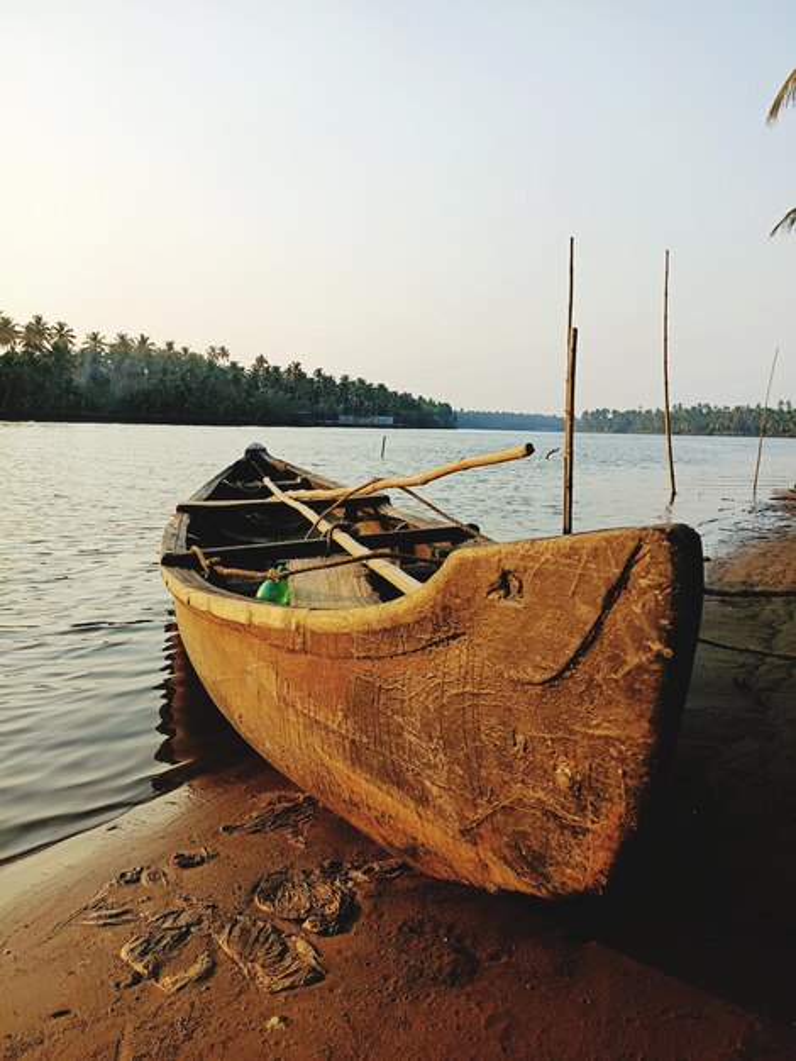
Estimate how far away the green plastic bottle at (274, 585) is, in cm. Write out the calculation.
Endpoints: (281, 564), (281, 605)
Real size ≈ 22.2 cm
Size in pixels = 605 − 564 = 41 px
Focal length ≈ 650 px
Depth = focal length × real size / size in pixels = 650 × 22.2 / 41 = 352.0 cm
